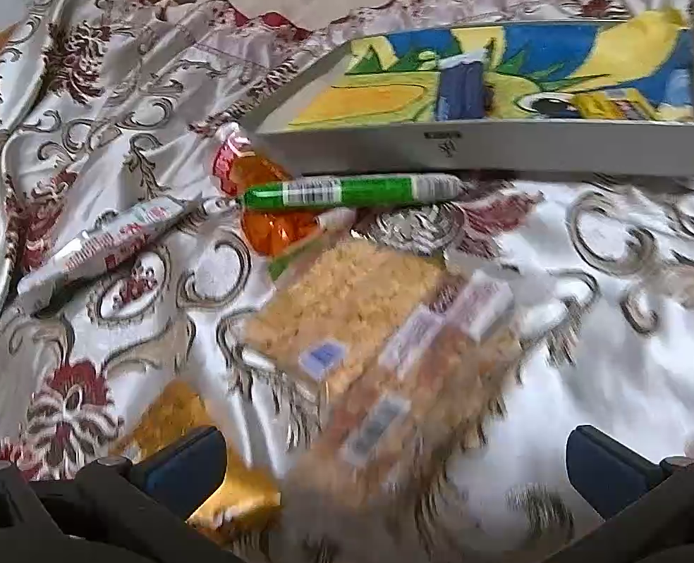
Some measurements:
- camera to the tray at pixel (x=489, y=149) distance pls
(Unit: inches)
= 12.0
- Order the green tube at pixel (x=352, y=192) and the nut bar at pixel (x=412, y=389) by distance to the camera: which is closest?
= nut bar
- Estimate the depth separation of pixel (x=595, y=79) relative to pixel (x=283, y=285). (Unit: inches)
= 3.7
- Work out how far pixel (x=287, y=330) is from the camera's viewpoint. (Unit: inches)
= 10.4
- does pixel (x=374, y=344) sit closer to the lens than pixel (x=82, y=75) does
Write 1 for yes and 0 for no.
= 1
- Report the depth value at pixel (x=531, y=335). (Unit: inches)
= 9.0
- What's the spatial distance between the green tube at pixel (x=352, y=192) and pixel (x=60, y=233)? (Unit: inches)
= 10.1
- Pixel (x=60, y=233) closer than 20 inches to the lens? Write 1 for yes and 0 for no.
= 1
